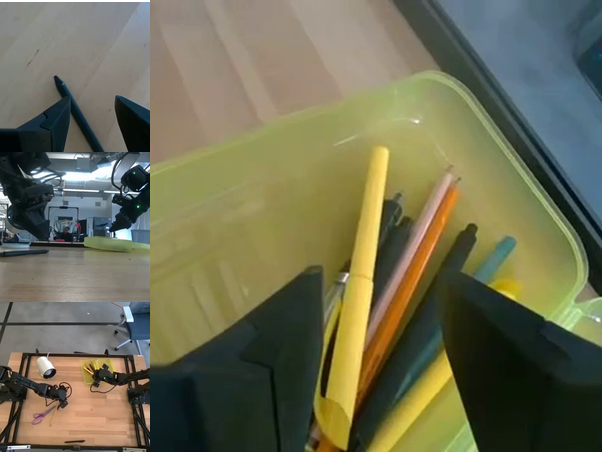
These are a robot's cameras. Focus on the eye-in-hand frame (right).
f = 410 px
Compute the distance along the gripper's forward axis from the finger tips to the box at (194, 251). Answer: 2.4 in
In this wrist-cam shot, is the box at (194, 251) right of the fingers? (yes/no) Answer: no
